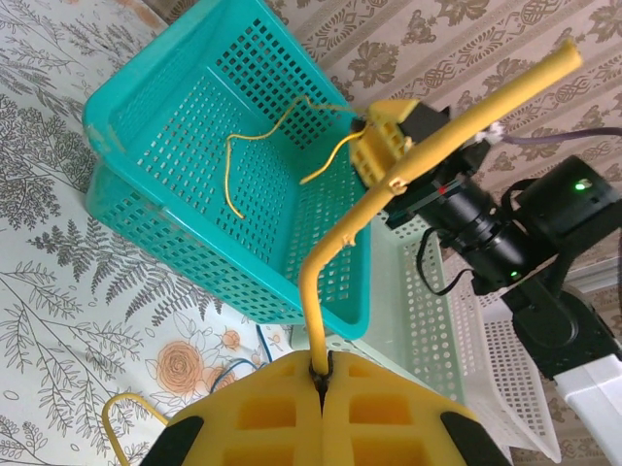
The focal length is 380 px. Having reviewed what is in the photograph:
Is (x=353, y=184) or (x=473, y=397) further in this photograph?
(x=473, y=397)

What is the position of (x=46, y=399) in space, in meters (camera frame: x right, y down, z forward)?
(-0.159, 0.098, 0.222)

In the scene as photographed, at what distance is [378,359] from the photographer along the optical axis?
0.366 metres

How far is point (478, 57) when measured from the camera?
51.3cm

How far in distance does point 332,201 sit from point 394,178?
40.0cm

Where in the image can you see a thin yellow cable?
(309, 316)

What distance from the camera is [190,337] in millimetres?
312

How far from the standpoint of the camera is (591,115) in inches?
22.38

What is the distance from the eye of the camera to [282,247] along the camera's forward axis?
44.9 cm

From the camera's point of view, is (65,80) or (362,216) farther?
(65,80)

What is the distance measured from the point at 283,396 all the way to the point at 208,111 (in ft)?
1.453

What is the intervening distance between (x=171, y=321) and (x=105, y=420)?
0.083m

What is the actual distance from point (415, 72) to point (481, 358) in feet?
1.403

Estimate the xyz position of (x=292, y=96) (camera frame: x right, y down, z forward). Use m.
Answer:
(-0.030, -0.186, 0.514)

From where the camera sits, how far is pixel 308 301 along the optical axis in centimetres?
7.6

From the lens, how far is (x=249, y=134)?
50.2cm

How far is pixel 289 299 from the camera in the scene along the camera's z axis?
10.43 inches

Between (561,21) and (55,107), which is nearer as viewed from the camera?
(55,107)
